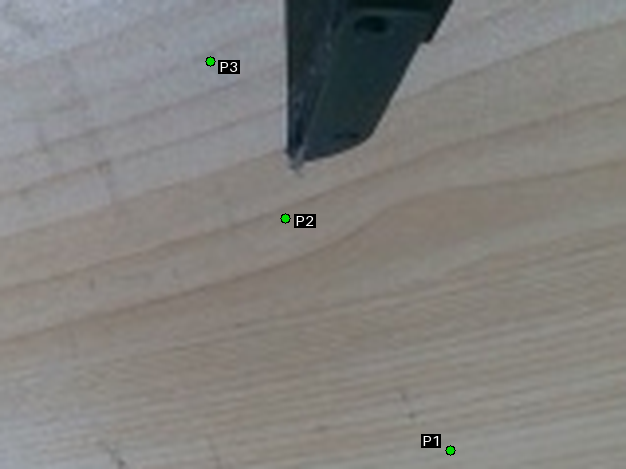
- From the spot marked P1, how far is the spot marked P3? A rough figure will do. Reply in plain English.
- Between the spot marked P1 and the spot marked P3, the distance is 10 cm.
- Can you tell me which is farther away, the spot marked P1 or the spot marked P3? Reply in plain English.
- Between the spot marked P1 and the spot marked P3, the object deeper in the scene is the spot marked P1.
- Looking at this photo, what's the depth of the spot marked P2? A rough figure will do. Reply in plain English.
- The estimated depth of the spot marked P2 from the camera is 16 cm.
